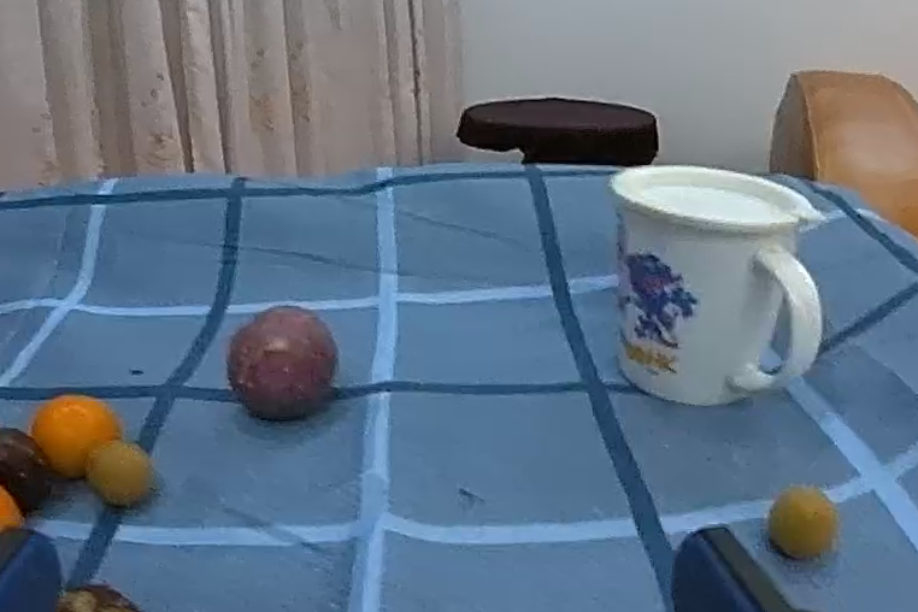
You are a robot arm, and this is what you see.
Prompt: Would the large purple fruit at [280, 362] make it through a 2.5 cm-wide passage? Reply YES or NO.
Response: NO.

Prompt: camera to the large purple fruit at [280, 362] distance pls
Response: Around 31.4 cm.

